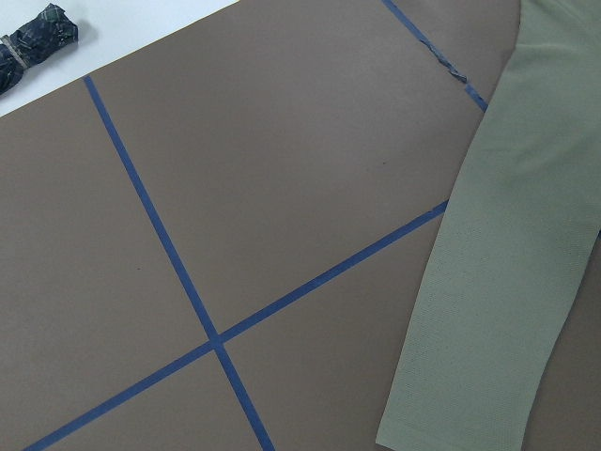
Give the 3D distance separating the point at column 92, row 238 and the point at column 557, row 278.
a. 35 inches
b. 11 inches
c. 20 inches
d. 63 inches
c.
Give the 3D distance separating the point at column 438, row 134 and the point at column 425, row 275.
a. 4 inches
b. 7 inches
b.
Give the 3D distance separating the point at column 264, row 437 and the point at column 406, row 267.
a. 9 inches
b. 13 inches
a.
